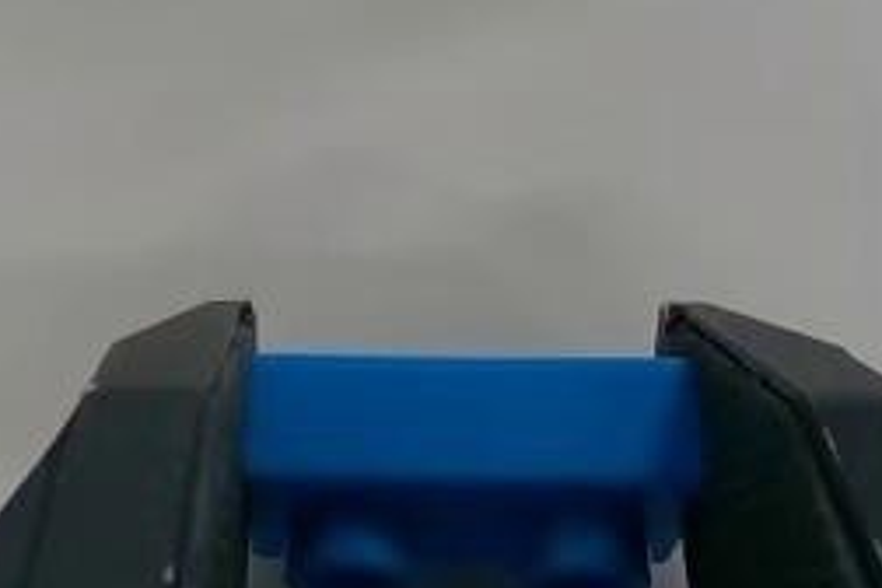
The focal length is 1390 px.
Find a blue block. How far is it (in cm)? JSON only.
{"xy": [470, 449], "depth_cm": 9.6}
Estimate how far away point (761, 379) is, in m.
0.087
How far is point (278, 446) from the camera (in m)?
0.097
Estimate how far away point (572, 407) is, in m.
0.097
